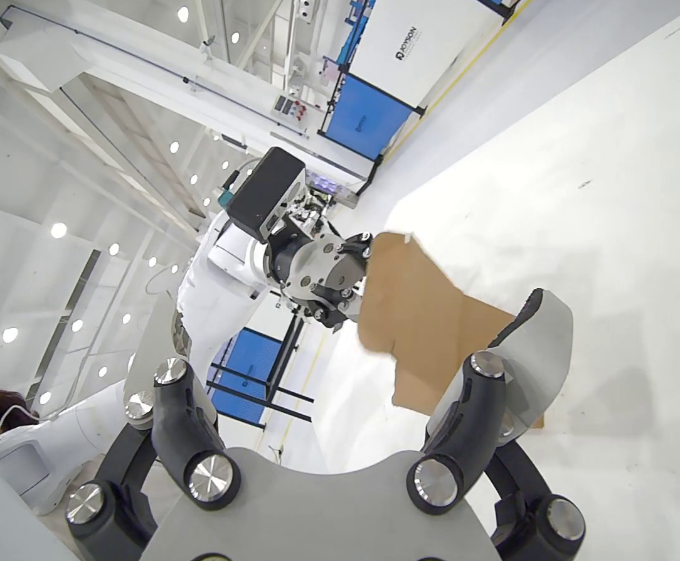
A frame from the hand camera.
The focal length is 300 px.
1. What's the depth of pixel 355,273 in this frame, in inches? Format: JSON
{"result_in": 11.3}
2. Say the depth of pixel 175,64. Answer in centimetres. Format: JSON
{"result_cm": 338.5}
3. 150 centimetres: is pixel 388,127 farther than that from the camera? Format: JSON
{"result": true}
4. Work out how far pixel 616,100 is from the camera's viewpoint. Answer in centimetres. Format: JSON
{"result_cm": 25.9}
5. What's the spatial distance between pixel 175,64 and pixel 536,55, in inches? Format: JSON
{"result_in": 147.1}
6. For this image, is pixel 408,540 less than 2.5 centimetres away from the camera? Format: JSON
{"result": false}
